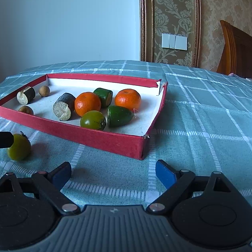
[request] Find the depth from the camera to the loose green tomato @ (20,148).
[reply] Approximately 15.5 cm.
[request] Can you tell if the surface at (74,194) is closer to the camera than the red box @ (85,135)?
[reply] Yes
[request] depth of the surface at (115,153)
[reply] Its depth is about 17.8 cm.
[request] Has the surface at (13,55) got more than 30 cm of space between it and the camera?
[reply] Yes
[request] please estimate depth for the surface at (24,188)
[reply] I'd estimate 7.2 cm.
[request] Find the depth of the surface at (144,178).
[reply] 15.2 cm from the camera.
